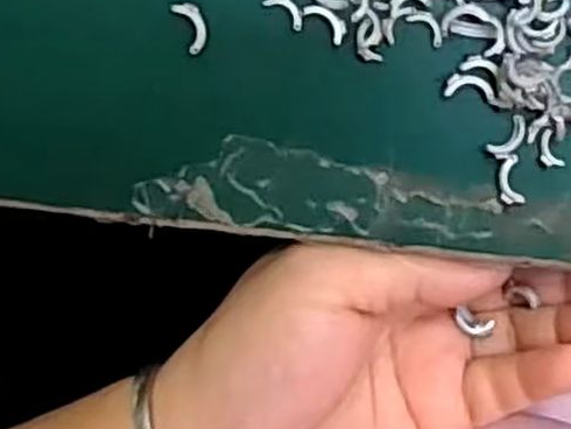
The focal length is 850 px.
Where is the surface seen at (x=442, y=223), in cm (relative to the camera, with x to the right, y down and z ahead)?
(4.2, 0.2, 22.6)

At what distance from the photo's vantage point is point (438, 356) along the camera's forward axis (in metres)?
0.256

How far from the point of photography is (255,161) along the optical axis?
22.6 cm

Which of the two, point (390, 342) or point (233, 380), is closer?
point (233, 380)

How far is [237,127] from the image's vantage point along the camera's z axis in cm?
22.4

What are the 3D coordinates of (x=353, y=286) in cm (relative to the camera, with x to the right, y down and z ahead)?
(1.8, 1.9, 23.0)

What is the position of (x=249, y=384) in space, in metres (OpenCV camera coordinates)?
(-0.009, 0.043, 0.229)

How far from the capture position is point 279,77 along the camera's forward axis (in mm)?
221

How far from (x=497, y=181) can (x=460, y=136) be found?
1.5 centimetres

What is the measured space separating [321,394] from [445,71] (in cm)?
9.1

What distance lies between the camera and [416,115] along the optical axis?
221mm

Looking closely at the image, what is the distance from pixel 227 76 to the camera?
0.728 ft

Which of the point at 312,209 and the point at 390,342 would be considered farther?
the point at 390,342

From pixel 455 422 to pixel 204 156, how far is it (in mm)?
109

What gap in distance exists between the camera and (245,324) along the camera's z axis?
0.764ft

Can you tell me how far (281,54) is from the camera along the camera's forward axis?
21.9 cm

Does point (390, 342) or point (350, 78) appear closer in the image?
point (350, 78)

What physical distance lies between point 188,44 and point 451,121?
0.231 ft

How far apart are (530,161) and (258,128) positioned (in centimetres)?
7.3

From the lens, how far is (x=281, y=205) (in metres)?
0.228

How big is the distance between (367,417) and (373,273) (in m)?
0.047
